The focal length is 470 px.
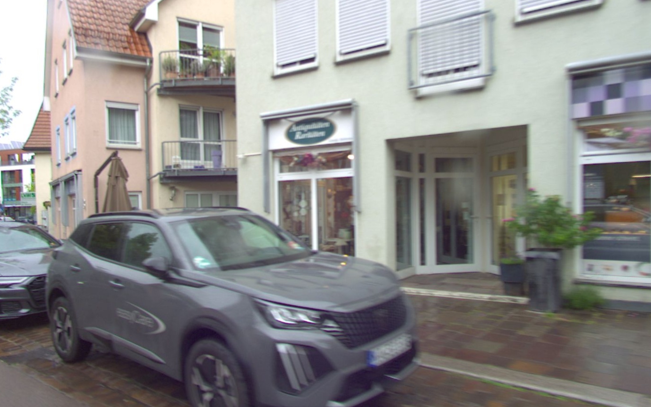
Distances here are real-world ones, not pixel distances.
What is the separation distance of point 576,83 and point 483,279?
3.70 meters

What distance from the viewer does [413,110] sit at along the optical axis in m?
7.37

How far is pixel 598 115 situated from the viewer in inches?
245

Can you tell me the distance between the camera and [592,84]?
619 centimetres

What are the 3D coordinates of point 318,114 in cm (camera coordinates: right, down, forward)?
(-14, -150, 818)

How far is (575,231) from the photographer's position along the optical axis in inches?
241

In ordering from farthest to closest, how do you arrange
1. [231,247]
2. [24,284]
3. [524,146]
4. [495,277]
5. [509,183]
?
[509,183], [495,277], [524,146], [24,284], [231,247]

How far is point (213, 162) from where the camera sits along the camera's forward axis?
14.6 metres

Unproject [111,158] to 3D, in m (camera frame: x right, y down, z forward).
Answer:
(-5.98, -1.22, 12.71)

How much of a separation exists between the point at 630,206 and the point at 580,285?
13.2 feet

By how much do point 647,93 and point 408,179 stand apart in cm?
397

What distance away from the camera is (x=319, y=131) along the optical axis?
8.18 meters

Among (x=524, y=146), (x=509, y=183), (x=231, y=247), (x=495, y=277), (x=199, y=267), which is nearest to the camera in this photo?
(x=231, y=247)

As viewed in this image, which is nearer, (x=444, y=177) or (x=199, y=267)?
(x=199, y=267)

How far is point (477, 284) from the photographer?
7.76 metres

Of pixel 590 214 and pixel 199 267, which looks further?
pixel 590 214

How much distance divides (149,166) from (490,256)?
35.8 feet

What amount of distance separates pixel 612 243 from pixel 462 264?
307cm

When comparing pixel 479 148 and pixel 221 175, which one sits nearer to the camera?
pixel 479 148

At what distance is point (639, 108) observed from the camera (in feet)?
19.5

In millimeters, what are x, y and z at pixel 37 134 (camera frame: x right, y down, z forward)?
(-18970, -4428, 29551)

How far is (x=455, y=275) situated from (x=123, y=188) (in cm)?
886

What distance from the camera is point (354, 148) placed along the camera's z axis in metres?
7.72
